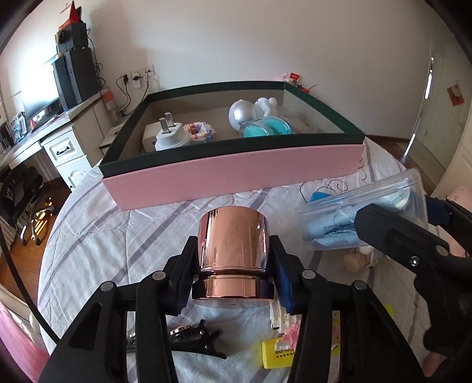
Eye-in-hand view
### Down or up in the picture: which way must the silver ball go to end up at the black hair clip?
down

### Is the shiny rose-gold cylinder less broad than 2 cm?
no

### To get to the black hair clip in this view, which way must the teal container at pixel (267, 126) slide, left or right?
left

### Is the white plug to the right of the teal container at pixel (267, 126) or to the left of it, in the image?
left

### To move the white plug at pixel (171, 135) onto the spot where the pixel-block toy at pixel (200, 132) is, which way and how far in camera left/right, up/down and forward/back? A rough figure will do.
right by 2 cm, up by 2 cm, forward by 7 cm

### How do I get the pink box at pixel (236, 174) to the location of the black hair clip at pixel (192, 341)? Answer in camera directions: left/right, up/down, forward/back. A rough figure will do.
left by 3 cm, down by 11 cm, back by 8 cm

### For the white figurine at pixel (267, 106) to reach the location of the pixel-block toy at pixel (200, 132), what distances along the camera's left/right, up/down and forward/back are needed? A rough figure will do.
left by 9 cm, down by 4 cm, back by 0 cm

